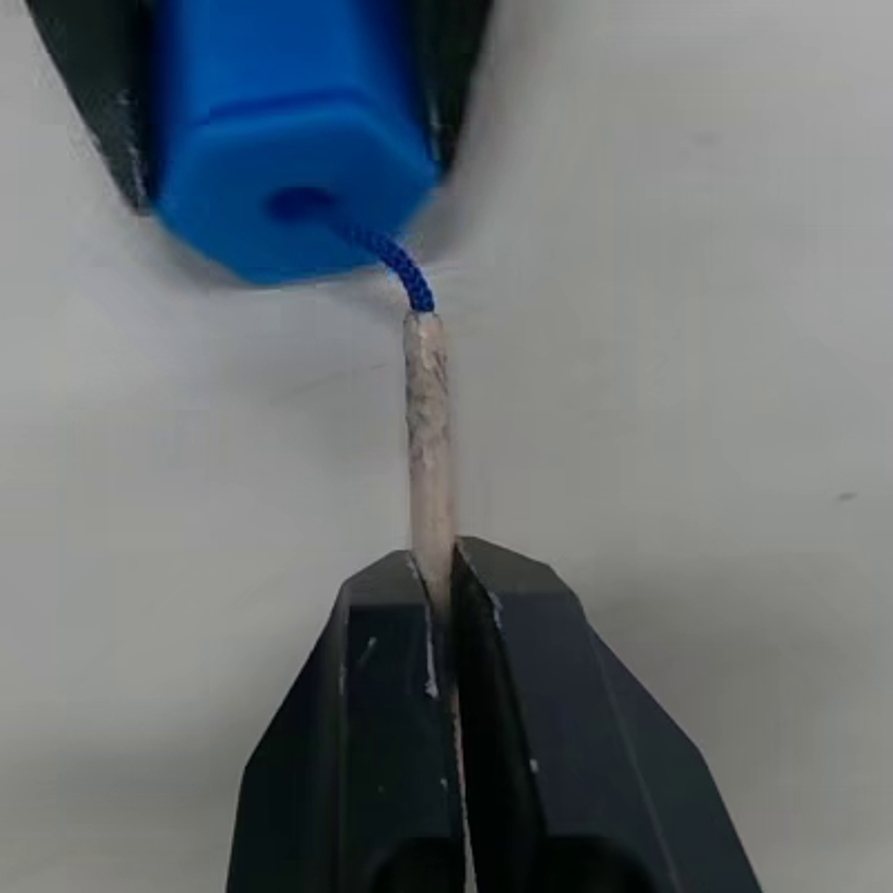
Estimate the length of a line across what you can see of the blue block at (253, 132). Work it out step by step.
Real size ≈ 2.9 cm
Edges: (156, 132), (424, 132)
Apparent size = 424 - 156 = 268 px
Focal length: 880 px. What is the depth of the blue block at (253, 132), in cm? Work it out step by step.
Distance = focal length · real size / apparent size = 880 · 2.9 / 268 = 9.5 cm
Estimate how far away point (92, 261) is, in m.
0.111
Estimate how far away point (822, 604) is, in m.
0.100
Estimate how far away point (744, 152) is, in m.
0.115
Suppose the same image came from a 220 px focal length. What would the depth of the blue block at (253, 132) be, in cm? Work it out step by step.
Distance = focal length · real size / apparent size = 220 · 2.9 / 268 = 2.4 cm
